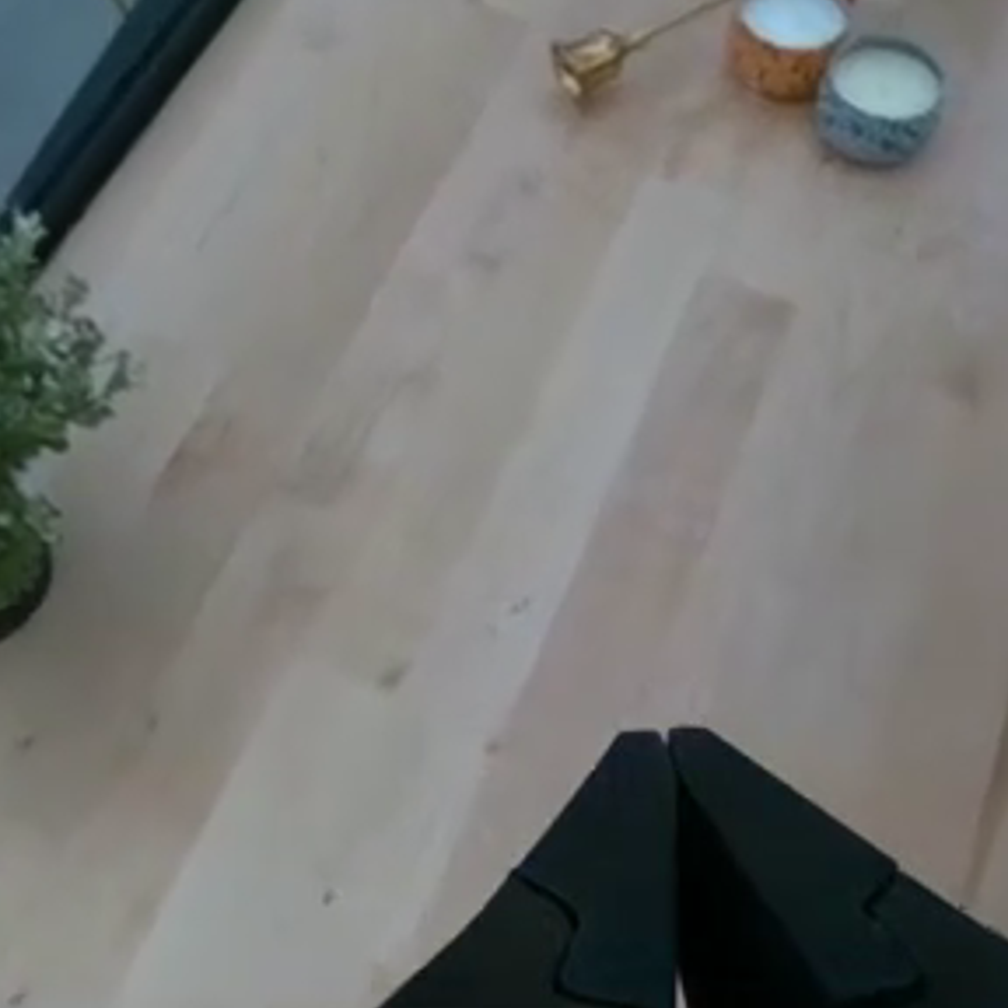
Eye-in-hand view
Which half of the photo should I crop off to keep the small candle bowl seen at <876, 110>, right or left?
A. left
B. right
A
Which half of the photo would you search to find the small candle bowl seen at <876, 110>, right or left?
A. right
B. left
A
